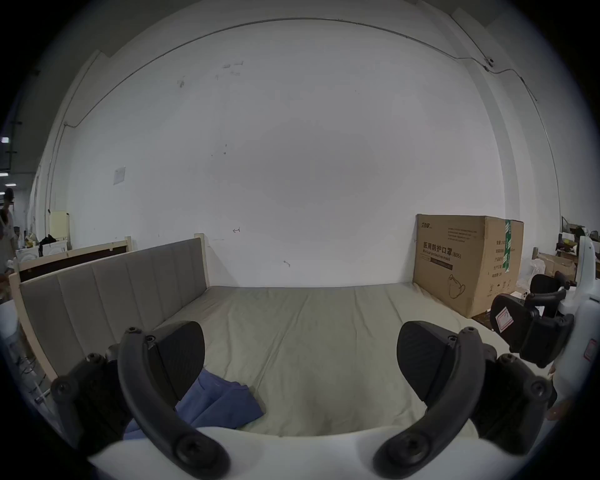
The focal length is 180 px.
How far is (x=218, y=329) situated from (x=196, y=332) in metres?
0.717

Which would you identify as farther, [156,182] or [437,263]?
[156,182]

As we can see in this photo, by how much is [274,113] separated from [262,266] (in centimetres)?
105.9

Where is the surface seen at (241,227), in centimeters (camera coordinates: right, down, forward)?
(-38.6, -8.4, 112.2)

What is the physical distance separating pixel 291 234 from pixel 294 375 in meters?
0.821

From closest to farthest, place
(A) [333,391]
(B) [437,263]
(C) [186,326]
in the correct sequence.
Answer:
(C) [186,326] → (A) [333,391] → (B) [437,263]

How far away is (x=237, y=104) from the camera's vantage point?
1.005m

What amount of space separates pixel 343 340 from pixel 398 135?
1.336 meters

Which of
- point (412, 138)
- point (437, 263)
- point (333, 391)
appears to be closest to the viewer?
point (333, 391)

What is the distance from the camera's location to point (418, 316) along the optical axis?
671 mm

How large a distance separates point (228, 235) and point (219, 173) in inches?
16.95

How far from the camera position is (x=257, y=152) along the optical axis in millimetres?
1057

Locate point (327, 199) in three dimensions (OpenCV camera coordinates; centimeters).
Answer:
(17.4, -26.0, 109.1)

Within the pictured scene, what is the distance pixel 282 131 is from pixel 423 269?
1.325m

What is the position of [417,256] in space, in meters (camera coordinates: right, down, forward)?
(0.837, 0.111, 1.086)

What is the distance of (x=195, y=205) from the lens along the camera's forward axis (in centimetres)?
110.4

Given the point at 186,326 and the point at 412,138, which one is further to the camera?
the point at 412,138

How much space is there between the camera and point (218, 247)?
3.741 feet

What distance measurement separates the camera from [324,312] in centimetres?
80.5

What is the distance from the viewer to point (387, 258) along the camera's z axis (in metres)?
1.132

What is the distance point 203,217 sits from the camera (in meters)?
1.114

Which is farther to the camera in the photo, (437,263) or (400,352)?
(437,263)

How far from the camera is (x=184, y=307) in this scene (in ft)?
2.620
